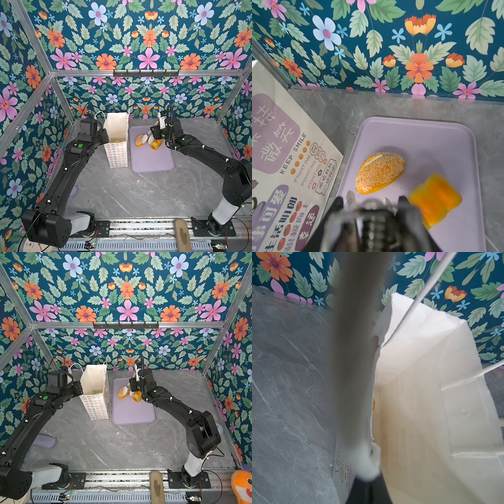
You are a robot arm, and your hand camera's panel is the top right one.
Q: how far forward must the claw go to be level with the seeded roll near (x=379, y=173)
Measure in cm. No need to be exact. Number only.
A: 14
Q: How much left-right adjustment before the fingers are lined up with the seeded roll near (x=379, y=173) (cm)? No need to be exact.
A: right: 2
